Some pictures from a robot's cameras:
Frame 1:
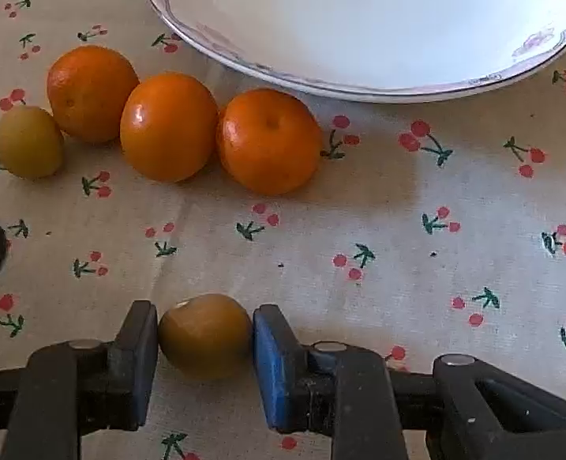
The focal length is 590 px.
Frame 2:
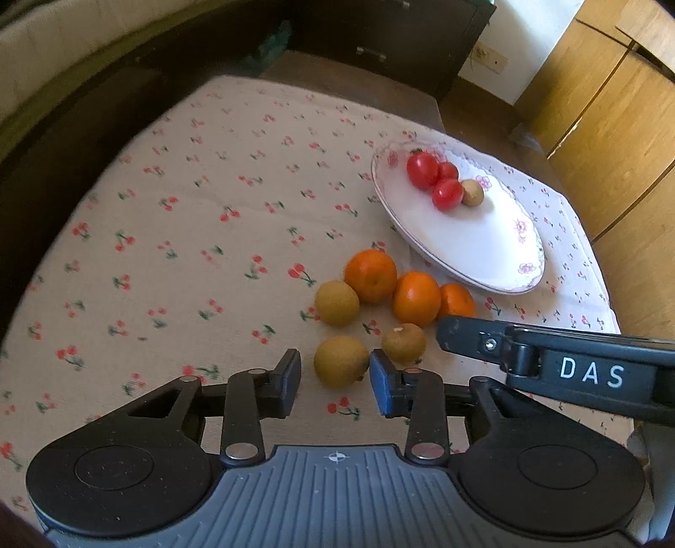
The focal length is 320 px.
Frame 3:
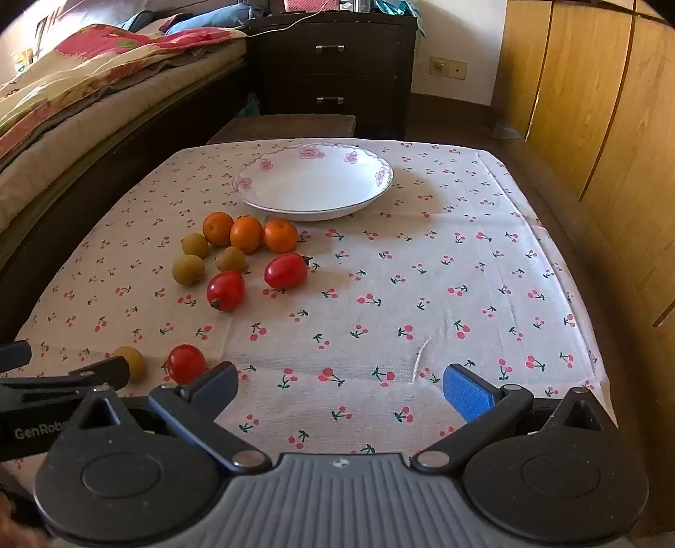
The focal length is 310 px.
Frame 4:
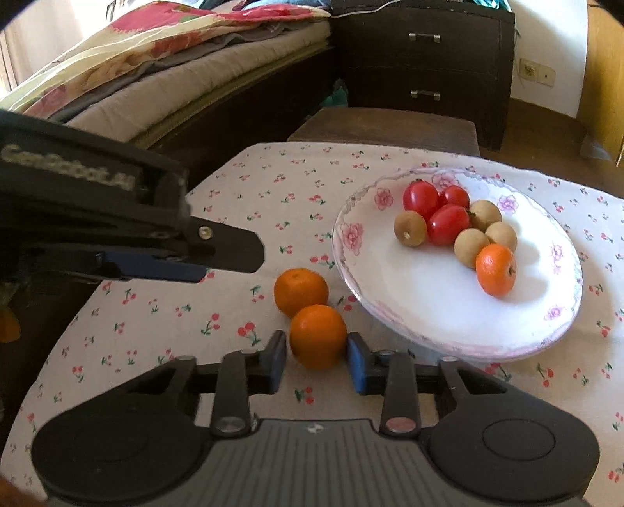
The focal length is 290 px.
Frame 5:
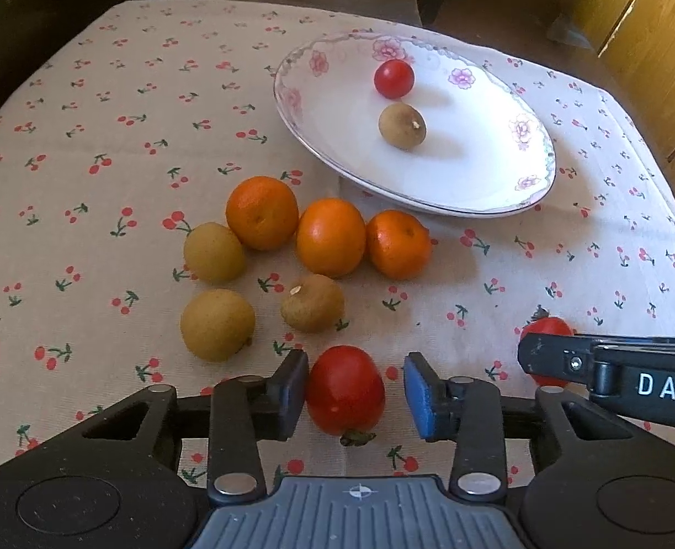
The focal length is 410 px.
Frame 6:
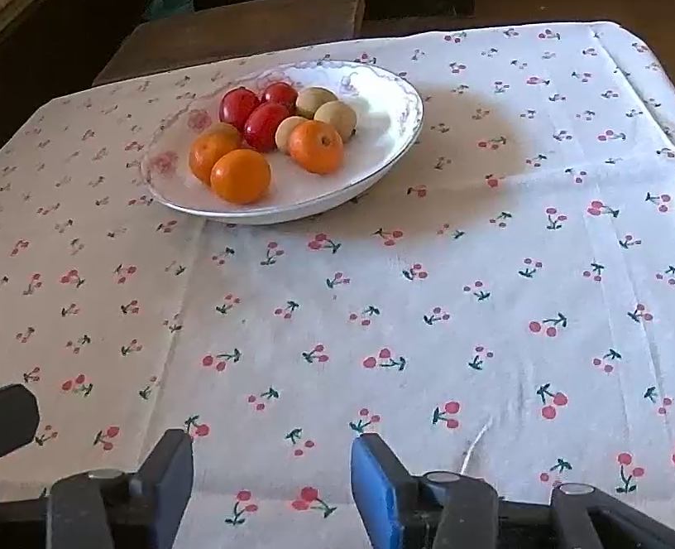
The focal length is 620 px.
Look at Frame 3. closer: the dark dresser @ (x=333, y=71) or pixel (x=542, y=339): pixel (x=542, y=339)
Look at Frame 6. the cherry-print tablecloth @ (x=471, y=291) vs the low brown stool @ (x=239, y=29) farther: low brown stool
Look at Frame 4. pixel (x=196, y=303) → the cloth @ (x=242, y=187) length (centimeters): 15.7
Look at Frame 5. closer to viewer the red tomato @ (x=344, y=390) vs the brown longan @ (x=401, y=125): red tomato
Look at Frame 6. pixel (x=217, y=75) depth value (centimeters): 52.5
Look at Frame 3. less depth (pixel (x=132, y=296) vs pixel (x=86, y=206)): pixel (x=132, y=296)
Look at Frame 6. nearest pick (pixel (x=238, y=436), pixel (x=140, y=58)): pixel (x=238, y=436)
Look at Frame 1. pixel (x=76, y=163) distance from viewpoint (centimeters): 20.1
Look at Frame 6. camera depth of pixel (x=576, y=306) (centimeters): 28.2
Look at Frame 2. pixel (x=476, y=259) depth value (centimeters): 25.6
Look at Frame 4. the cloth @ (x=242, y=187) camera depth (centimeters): 30.8
